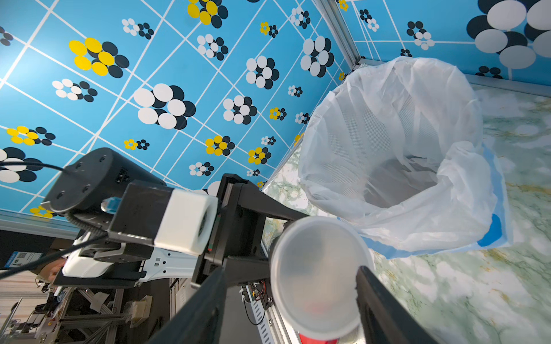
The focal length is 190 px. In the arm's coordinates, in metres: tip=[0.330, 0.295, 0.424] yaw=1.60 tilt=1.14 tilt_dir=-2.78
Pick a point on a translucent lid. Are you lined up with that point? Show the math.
Translucent lid: at (320, 251)
Spot straight below the gripper: (287, 277)
Error right in the image ~ 0.013 m
Error up in the image ~ 0.012 m
Image right, in the arm's axes = (cos(yaw), sin(yaw)) = (cos(1.60), sin(1.60)) = (-0.029, 1.000)
Image up, in the arm's axes = (-sin(yaw), cos(yaw)) = (-1.000, -0.029)
Move = error right * image right + error up * image up = 0.013 * (-0.029, 1.000) + 0.012 * (-1.000, -0.029) = (-0.012, 0.013) m
Goal = tip + move = (0.330, 0.295) + (-0.012, 0.013) = (0.318, 0.308) m
Distance to move = sqrt((-0.012)**2 + 0.013**2) = 0.018 m
Lined up (within 0.02 m)? 0.018 < 0.02, so yes
